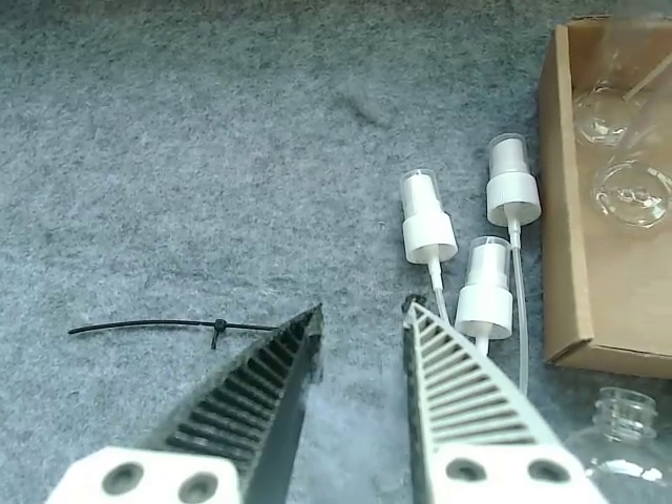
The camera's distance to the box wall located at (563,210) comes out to 19.0 cm.
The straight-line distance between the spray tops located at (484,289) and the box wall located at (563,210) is 4.4 cm.
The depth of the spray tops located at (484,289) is 19.7 cm.
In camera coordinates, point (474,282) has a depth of 20.2 cm.
